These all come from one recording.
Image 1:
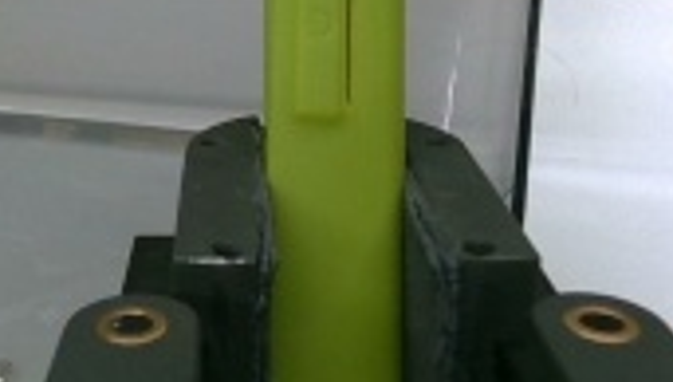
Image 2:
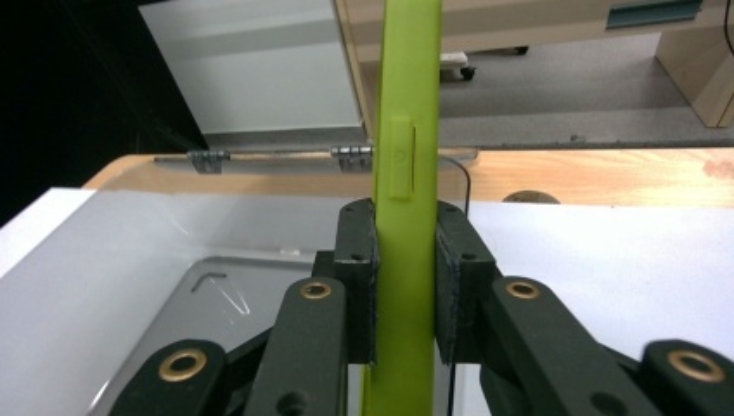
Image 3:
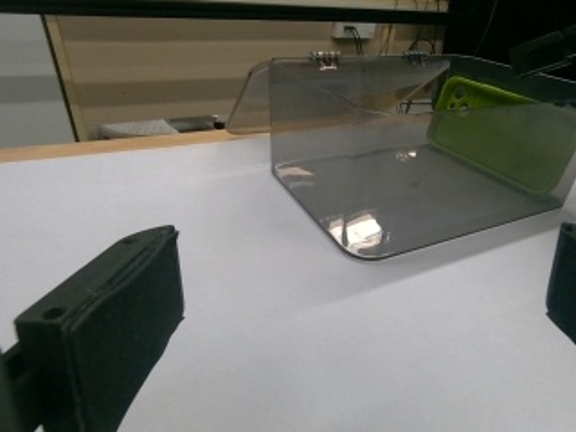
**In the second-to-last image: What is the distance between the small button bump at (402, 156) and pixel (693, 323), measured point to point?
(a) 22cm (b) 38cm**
a

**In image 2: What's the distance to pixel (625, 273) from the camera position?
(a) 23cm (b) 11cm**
a

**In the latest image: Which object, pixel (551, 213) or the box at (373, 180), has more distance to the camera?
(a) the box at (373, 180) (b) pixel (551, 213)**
b

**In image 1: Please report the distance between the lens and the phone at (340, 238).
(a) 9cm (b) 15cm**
a

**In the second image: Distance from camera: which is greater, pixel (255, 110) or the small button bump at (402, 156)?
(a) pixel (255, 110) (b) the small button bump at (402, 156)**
a

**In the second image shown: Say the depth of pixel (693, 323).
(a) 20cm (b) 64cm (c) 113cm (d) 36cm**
a

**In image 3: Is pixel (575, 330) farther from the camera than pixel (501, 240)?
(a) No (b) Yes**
a

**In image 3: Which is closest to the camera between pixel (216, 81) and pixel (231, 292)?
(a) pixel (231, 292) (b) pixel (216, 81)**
a

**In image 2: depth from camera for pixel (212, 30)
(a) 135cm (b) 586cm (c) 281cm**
a

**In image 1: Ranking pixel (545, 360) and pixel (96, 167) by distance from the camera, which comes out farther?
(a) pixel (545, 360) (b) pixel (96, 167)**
b

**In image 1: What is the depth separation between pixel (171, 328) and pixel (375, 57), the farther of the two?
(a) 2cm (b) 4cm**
a

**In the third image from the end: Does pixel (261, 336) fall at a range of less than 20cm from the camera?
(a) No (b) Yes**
b

